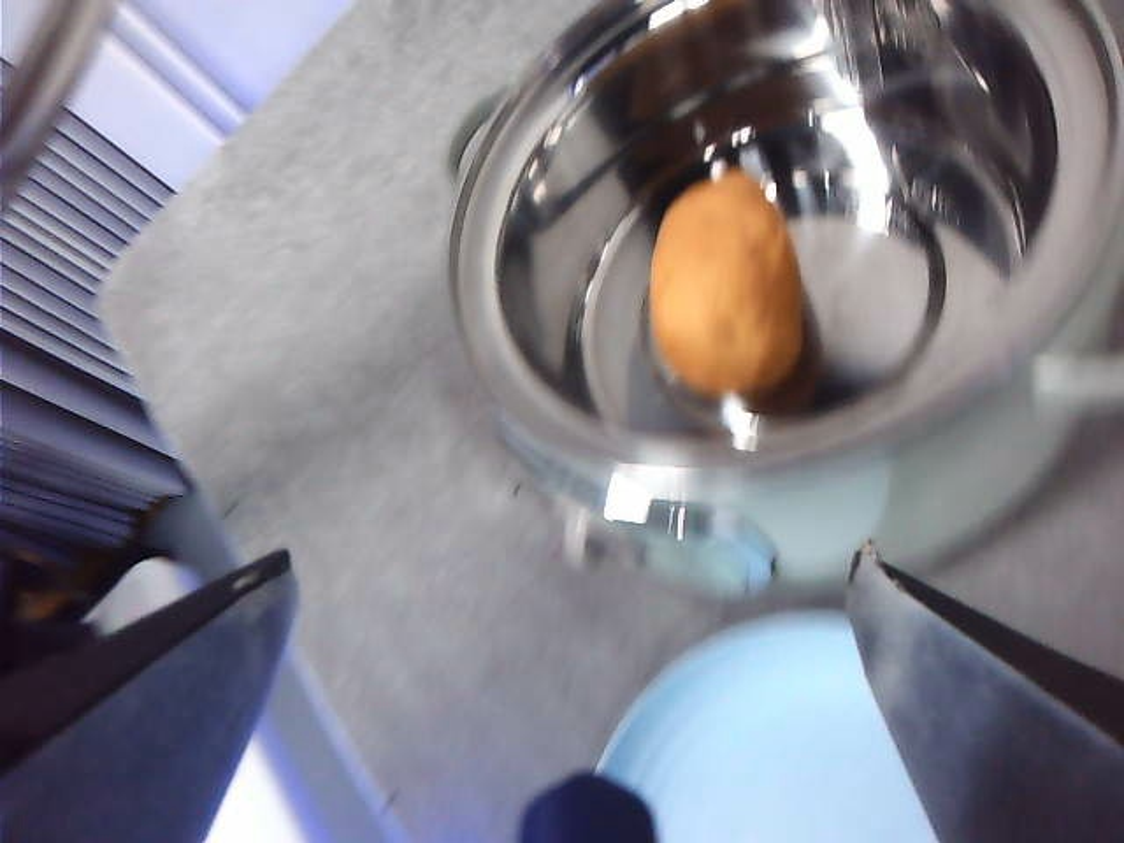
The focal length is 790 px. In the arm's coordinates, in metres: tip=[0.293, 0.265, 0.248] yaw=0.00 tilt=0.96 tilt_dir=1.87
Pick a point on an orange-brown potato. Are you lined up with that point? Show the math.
Orange-brown potato: pixel (724, 290)
Going straight down, the gripper lands at: (789, 752)
Offset right in the image ≈ 0.011 m (as if seen from straight overhead; perspective puts the point's pixel left of the landing spot)
Offset up in the image ≈ 0.150 m
Image right, in the arm's axes = (cos(yaw), sin(yaw)) = (cos(0.00), sin(0.00)) = (1.000, 0.000)
Image up, in the arm's axes = (-sin(yaw), cos(yaw)) = (0.000, 1.000)
Move = offset right × image right + offset up × image up = 0.011 × (1.000, 0.000) + 0.150 × (0.000, 1.000) = (0.011, 0.150) m
New position = tip + move = (0.293, 0.265) + (0.011, 0.150) = (0.304, 0.415) m
Length of the move = √(0.011² + 0.150²) = 0.150 m
Lined up (within 0.02 m)? 0.150 ≥ 0.02, so no
